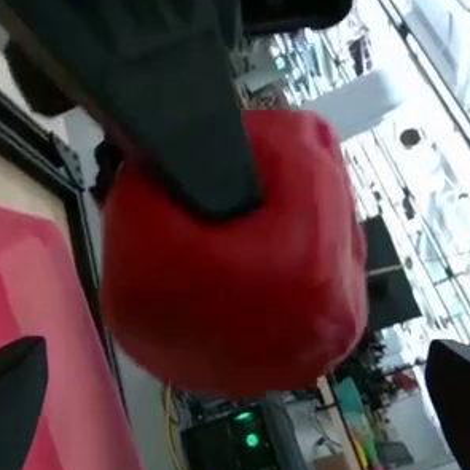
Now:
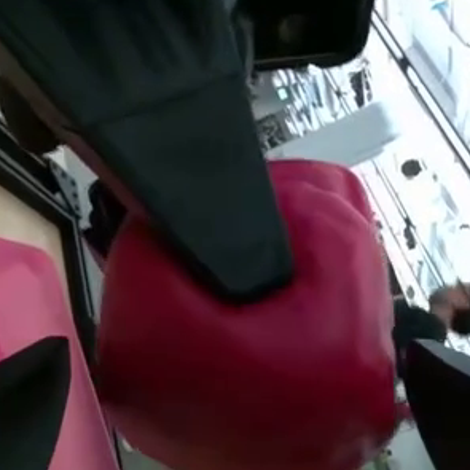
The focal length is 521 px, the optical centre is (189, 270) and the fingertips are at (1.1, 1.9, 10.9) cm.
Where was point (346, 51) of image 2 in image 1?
[332, 13]
